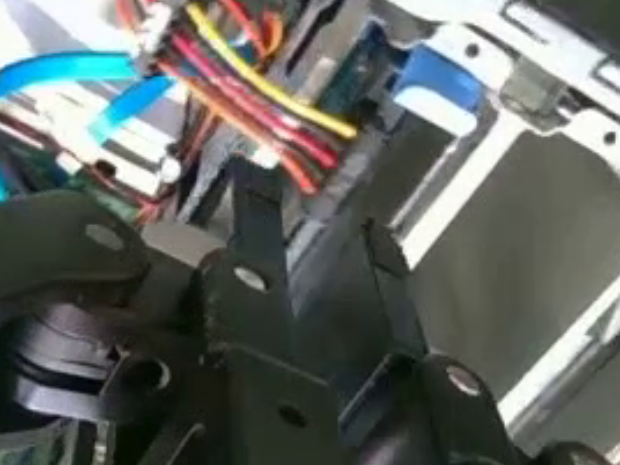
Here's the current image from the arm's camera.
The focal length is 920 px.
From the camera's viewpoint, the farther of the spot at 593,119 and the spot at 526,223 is the spot at 526,223.
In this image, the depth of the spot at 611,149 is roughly twenty centimetres.
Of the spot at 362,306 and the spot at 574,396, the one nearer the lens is the spot at 362,306.
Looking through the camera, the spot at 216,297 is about eleven centimetres away.
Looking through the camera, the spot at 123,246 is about eleven centimetres away.
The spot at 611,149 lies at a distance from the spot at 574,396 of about six centimetres.
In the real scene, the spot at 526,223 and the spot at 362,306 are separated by seventeen centimetres, point to point.
